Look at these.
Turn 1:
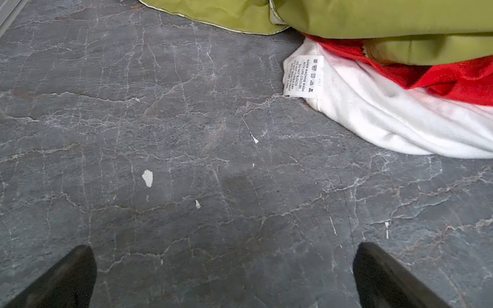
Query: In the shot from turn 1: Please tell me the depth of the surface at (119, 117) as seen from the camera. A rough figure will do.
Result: 176 mm
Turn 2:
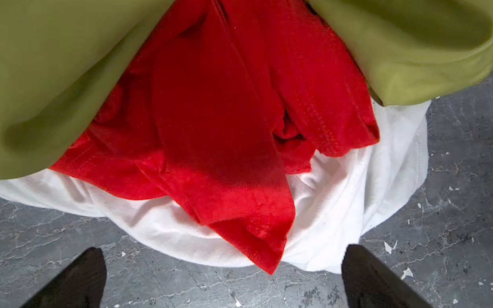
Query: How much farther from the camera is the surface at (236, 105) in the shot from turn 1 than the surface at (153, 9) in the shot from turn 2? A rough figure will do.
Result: 74 mm
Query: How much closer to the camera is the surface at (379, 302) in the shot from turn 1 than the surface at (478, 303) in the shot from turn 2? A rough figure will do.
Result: 164 mm
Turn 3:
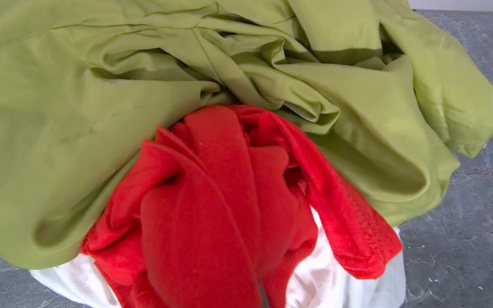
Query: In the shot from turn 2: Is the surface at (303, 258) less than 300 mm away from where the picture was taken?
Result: yes
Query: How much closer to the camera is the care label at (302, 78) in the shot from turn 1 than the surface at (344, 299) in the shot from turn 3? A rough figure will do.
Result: 61 mm
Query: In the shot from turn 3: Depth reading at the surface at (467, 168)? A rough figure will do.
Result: 314 mm
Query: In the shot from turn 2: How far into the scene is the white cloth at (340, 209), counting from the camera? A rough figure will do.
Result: 183 mm
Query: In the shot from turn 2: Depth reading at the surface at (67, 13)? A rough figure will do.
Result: 97 mm
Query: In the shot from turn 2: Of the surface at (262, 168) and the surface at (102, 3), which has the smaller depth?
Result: the surface at (102, 3)
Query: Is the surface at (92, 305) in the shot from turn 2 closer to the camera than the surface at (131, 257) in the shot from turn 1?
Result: yes
